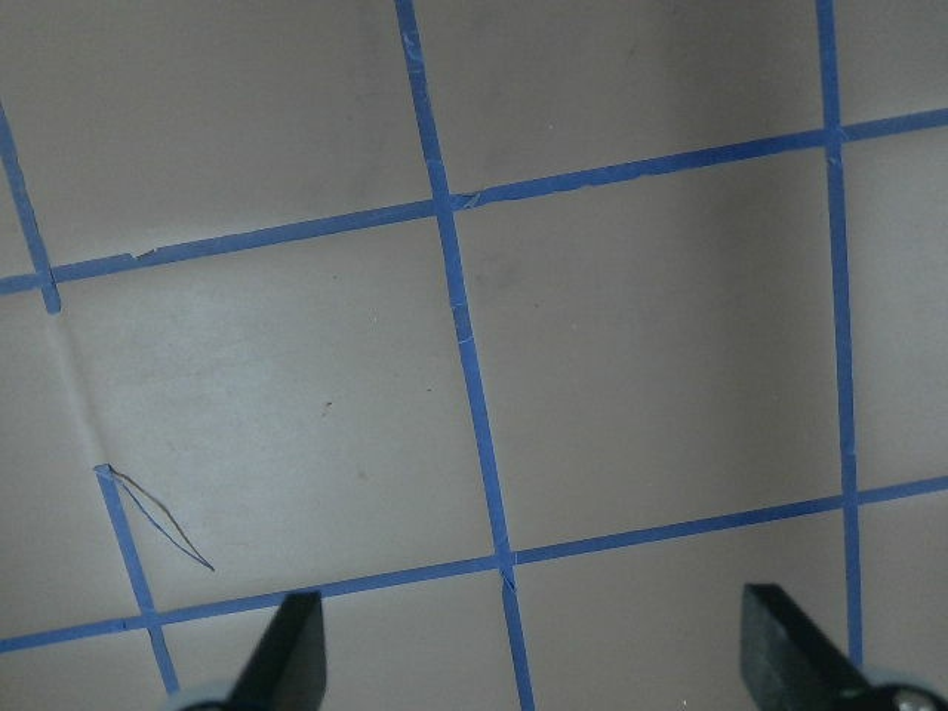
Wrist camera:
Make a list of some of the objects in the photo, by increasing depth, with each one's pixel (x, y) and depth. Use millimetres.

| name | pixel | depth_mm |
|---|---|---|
| blue tape | [414, 54] | 396 |
| blue tape | [27, 218] | 410 |
| blue tape | [830, 125] | 412 |
| blue tape | [892, 126] | 414 |
| blue tape | [520, 190] | 416 |
| blue tape | [406, 212] | 417 |
| blue tape | [22, 282] | 419 |
| blue tape | [110, 489] | 451 |
| blue tape | [911, 488] | 469 |
| blue tape | [33, 640] | 476 |

